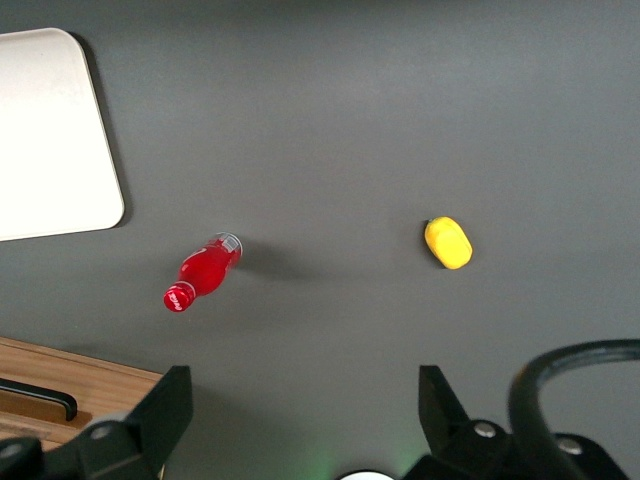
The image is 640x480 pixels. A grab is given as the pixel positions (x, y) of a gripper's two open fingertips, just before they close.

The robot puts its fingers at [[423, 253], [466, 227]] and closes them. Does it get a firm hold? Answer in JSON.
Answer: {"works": true}

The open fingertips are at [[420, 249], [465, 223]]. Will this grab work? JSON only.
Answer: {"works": true}

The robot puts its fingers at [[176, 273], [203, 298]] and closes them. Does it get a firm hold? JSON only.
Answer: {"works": true}

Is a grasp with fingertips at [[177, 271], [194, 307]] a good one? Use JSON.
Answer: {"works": true}

